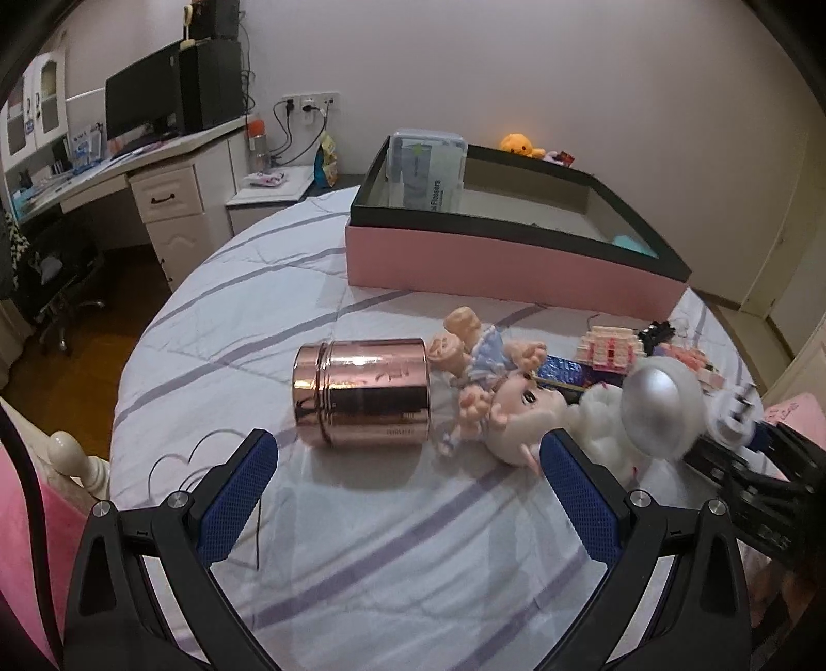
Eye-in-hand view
need width of the rose-gold tin at <362, 398>
(in cm) Roughly is fine. -> Approx. 5 cm.
Tell me the distance from the viewpoint to the pink open box at <491, 258>. (in cm) Roughly is fine. -> Approx. 19 cm.
Which one's nearer, the blue packet at <563, 369> or the rose-gold tin at <362, 398>? -> The rose-gold tin.
camera to the small doll at <496, 393> distance pls
(in cm) Roughly is fine. -> Approx. 12 cm.
